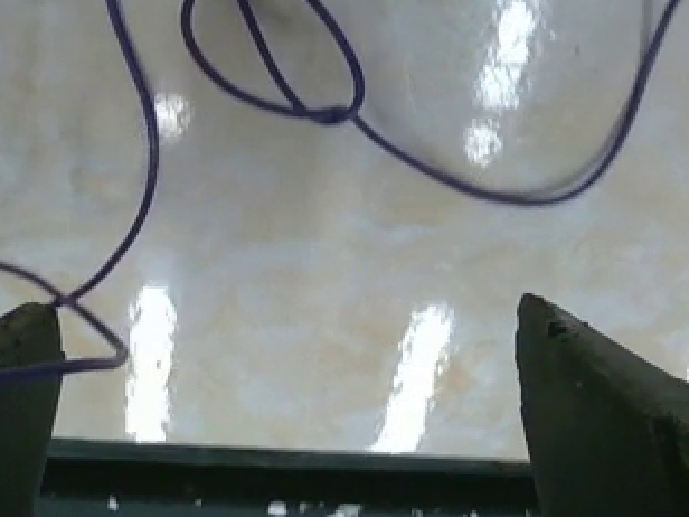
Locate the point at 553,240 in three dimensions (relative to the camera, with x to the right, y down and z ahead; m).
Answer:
(0.047, -0.004, 0.203)

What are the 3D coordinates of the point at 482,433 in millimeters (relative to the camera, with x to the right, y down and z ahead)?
(36, 46, 237)

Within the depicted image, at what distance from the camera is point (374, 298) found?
0.676 feet

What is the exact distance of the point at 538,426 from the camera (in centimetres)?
13.6

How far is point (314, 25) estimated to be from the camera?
166 mm

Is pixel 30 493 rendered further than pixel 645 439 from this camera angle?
Yes

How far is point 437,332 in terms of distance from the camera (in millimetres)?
214

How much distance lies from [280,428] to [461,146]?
89 mm

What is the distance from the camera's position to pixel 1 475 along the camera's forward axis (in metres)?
0.117

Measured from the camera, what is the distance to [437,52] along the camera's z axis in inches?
6.81

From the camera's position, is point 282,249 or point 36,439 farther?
point 282,249

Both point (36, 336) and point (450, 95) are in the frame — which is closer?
point (36, 336)

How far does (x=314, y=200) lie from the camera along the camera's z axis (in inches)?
7.43

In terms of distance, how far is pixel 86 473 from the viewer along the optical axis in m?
0.228

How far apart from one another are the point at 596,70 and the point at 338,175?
57 mm

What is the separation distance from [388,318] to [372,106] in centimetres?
5.6

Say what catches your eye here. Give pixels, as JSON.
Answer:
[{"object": "purple wire", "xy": [325, 113]}]

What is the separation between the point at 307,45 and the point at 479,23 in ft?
0.111
